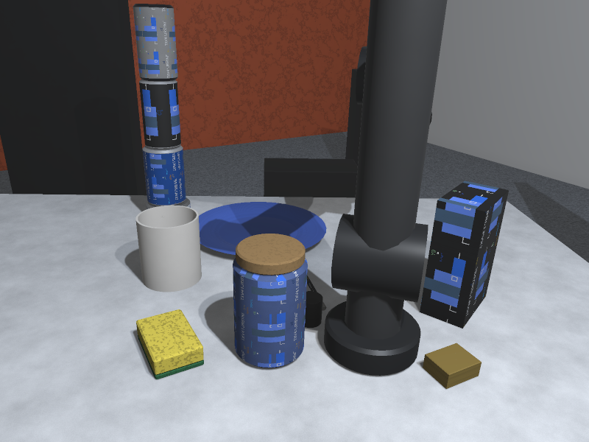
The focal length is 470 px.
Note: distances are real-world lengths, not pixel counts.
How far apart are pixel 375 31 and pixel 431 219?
2.038 ft

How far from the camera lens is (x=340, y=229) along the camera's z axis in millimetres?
519

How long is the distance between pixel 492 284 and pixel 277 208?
44.0cm

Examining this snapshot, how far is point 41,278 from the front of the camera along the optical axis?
716 millimetres

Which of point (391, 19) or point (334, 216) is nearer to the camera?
point (391, 19)

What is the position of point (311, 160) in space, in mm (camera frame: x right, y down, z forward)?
(83, -305, 2377)

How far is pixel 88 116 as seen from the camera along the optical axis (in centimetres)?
151.4

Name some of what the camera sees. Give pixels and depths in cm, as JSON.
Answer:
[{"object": "can", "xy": [160, 114], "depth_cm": 84.2}, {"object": "sponge", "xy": [169, 343], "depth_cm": 54.1}, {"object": "block", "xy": [451, 365], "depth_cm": 52.9}]

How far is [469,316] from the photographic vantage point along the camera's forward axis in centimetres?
64.4

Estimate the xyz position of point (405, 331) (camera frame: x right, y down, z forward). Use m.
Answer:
(0.132, 0.131, 0.563)

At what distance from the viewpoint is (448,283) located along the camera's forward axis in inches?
24.54

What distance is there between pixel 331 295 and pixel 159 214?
29.1 centimetres

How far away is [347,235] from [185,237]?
26.5 cm

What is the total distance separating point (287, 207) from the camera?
3.223 ft

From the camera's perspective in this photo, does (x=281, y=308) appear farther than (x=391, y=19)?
Yes

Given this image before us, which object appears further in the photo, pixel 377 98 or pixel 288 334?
pixel 288 334

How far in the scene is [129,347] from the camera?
1.885ft

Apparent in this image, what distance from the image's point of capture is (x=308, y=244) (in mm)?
819
